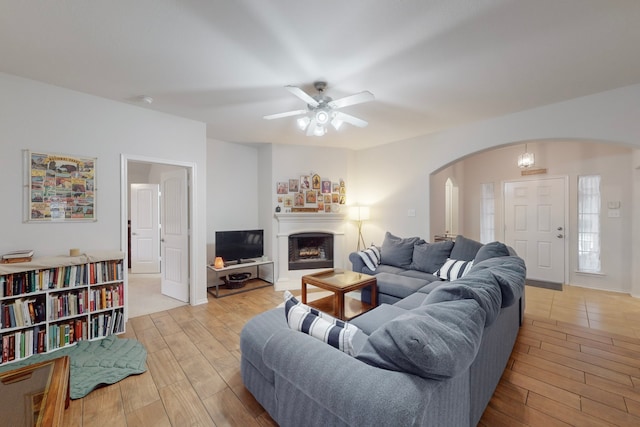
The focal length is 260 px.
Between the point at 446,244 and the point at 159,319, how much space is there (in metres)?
3.85

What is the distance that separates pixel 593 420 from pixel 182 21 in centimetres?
368

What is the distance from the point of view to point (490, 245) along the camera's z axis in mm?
2922

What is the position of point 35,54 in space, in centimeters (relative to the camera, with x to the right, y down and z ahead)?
(-227, -127, 206)

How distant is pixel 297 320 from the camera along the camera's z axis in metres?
1.46

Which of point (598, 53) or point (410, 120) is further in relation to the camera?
point (410, 120)

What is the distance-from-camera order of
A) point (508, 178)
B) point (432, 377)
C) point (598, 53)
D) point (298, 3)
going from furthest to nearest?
point (508, 178)
point (598, 53)
point (298, 3)
point (432, 377)

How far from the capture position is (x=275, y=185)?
4641 millimetres

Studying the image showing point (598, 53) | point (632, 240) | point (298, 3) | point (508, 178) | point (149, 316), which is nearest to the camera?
point (298, 3)

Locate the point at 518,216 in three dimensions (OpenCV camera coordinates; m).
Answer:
(3.86, 0.06, 5.02)

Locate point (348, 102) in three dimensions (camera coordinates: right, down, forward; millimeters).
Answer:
(255, -993, 2311)

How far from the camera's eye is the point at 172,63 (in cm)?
218

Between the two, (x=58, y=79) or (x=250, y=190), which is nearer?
(x=58, y=79)

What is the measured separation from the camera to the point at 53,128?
2586 millimetres

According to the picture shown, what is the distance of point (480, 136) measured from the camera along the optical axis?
357 cm

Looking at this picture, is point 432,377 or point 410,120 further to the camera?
point 410,120

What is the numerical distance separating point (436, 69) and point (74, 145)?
366cm

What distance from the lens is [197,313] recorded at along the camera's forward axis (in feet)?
10.8

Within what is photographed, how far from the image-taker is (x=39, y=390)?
1.37 m

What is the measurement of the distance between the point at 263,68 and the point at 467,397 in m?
2.69

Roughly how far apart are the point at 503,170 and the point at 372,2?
5065 millimetres

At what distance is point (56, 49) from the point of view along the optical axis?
78.8 inches

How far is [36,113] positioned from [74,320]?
2.05 m
